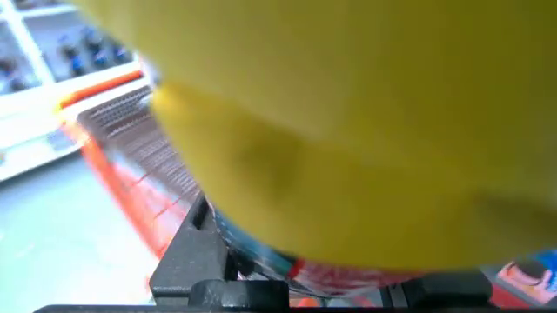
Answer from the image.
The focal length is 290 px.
What distance separates point (x=77, y=105) from the camera (cm)?
58.2 cm
What's the z-distance of point (x=146, y=162) from the camera (cm)?
55.6 cm
What's the camera's distance to point (x=102, y=164) (cm)?
55.9 cm
What depth does the camera see point (x=109, y=105) at (cm)?
61.6 cm
Pick the farther one: point (x=118, y=106) or point (x=95, y=147).
point (x=118, y=106)
Say the depth of point (x=144, y=135). Report lengths in cm.
60.6 cm
